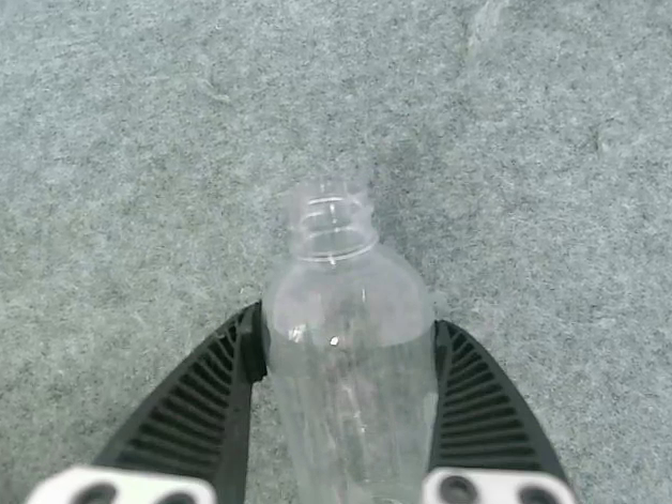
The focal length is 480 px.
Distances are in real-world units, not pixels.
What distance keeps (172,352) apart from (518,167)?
179 millimetres

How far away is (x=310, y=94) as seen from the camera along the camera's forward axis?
0.793 feet

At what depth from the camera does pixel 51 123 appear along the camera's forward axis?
247 millimetres

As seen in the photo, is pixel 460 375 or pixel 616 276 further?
pixel 616 276

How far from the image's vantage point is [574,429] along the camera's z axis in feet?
0.648

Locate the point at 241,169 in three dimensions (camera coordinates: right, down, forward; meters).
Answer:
(-0.046, -0.040, 0.234)

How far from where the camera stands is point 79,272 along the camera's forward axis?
0.756 feet

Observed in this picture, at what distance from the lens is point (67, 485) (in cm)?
7.2

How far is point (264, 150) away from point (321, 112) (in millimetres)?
34

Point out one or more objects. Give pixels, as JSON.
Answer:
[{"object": "bottle", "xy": [347, 368]}]

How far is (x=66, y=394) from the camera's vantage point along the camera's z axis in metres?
0.214

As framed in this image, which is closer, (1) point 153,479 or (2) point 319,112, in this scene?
(1) point 153,479

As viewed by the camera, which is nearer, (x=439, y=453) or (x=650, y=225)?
(x=439, y=453)

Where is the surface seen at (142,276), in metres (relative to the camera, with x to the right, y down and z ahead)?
(-0.090, 0.011, 0.226)

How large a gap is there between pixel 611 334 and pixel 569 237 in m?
0.044

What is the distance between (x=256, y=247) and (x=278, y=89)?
82mm

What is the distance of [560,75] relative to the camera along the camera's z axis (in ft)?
0.779

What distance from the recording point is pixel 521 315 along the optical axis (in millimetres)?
213
